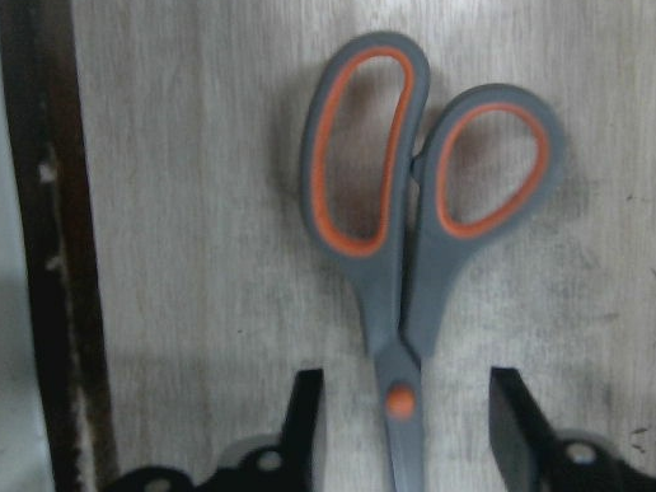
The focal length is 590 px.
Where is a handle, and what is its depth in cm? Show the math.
Pixel: (369, 262)
Opposite edges: (302, 182), (404, 195)
Apparent span = √((404 − 302)² + (195 − 182)²) = 103 px
Actual span ≈ 3.3 cm
Distance from the camera = focal length × actual span / apparent span = 590 × 3.3 / 103 = 18.9 cm
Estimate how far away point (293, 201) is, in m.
0.19
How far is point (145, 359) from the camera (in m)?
0.20
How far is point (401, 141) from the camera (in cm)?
18.5
